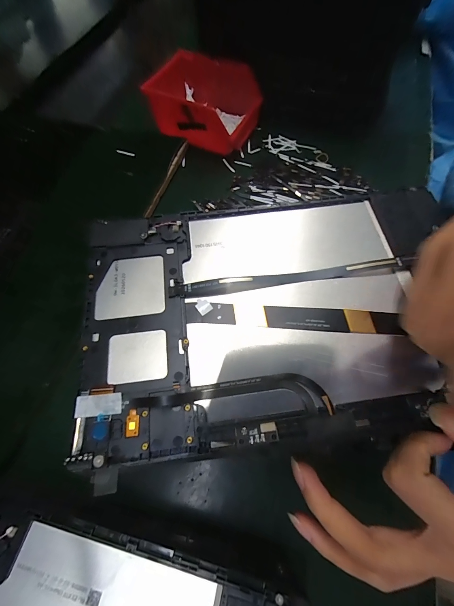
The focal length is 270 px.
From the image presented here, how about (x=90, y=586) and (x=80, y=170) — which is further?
(x=80, y=170)

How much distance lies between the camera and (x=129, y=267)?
6.72 inches

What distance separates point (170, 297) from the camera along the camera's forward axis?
16.0 cm

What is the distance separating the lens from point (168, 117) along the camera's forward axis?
38.2 cm

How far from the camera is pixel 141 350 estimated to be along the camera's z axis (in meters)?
0.15

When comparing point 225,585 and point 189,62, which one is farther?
point 189,62

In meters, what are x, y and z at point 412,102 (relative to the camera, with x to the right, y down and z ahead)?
(0.269, -0.289, 0.383)

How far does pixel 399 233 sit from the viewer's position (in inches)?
6.95

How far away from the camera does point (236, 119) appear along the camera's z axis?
422 millimetres

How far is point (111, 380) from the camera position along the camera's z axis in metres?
0.14

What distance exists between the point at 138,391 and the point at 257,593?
0.14 m

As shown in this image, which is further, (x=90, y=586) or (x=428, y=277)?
(x=90, y=586)

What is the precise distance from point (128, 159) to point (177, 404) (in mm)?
401

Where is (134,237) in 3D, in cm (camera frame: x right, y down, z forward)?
(-6.1, -4.3, 17.6)

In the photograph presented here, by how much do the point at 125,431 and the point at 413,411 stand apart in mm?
143

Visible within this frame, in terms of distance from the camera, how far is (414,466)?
11.9 cm

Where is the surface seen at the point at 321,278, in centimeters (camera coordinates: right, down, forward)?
(5.9, -1.5, 16.6)

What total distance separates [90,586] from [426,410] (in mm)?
223

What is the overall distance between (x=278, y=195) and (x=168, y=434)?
32.8 cm

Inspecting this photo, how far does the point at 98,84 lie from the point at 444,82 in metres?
1.75

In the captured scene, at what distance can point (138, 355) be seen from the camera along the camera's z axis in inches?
5.82

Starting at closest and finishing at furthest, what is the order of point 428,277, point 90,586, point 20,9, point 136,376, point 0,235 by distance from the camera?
point 428,277, point 136,376, point 90,586, point 0,235, point 20,9

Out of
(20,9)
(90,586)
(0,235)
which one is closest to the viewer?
(90,586)
